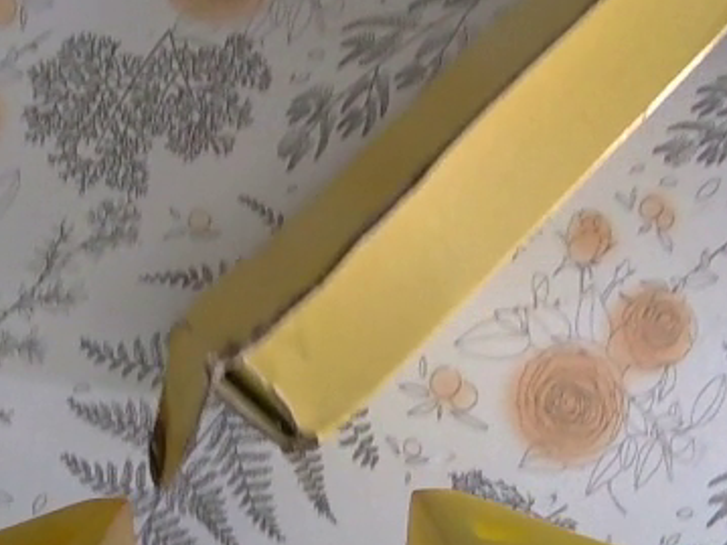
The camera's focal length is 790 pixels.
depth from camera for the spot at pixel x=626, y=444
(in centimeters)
About 28.5 cm.
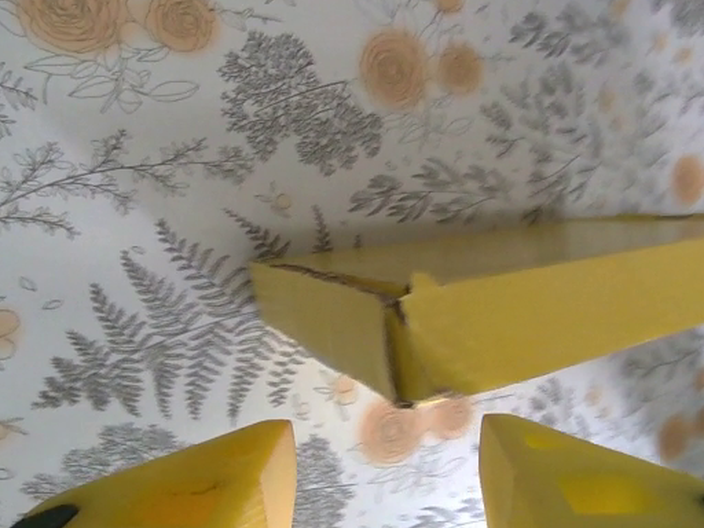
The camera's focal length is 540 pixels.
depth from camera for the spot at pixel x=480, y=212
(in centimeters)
About 31.0 cm.
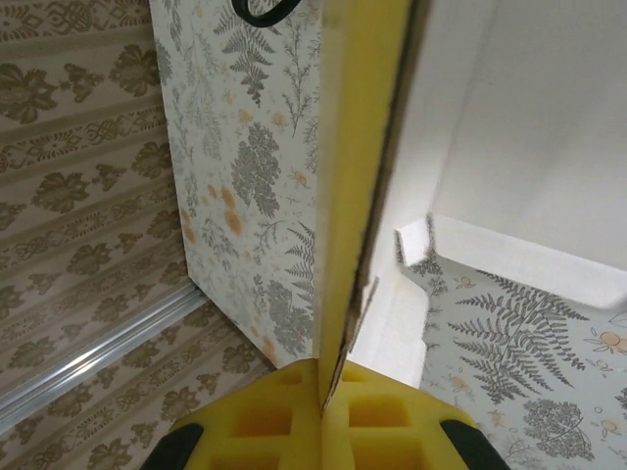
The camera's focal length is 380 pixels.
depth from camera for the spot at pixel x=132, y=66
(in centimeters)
About 49.1 cm.
